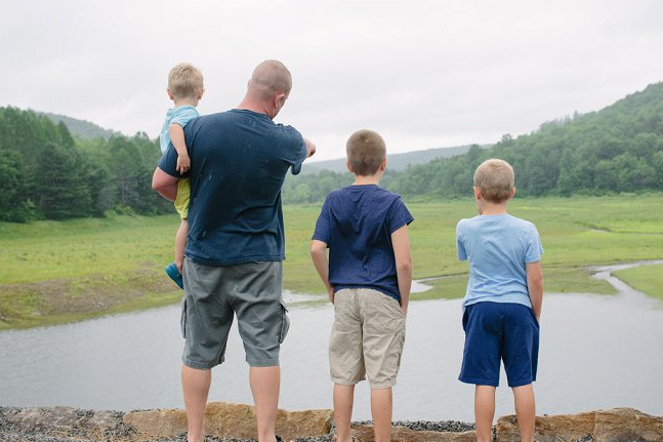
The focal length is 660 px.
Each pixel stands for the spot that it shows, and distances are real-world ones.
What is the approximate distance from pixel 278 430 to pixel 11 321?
16.5 m

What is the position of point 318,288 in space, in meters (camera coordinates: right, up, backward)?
(-0.49, -2.56, -25.08)

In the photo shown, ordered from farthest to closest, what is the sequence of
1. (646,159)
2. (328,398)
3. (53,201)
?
(646,159) → (53,201) → (328,398)

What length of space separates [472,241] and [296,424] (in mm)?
2255

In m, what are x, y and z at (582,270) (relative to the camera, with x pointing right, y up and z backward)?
(10.36, -2.03, -26.73)

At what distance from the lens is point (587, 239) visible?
38156 millimetres

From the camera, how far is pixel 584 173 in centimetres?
7407

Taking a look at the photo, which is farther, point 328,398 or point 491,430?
point 328,398

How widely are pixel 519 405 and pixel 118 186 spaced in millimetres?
61748

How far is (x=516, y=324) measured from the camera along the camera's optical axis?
452cm

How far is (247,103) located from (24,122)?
6348cm

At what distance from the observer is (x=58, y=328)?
61.7 feet

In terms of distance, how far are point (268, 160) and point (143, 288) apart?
832 inches

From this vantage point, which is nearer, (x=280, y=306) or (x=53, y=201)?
(x=280, y=306)

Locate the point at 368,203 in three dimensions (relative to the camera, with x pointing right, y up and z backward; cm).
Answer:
(25, 12, -439)

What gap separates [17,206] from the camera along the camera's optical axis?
48812 millimetres

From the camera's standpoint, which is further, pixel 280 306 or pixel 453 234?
pixel 453 234

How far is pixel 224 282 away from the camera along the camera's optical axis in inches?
175

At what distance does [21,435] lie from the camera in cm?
600

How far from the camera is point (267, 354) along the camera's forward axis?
176 inches

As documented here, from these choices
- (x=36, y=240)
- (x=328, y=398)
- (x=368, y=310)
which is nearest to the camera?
(x=368, y=310)

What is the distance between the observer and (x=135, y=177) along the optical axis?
2504 inches

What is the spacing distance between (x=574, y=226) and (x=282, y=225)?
48203 mm
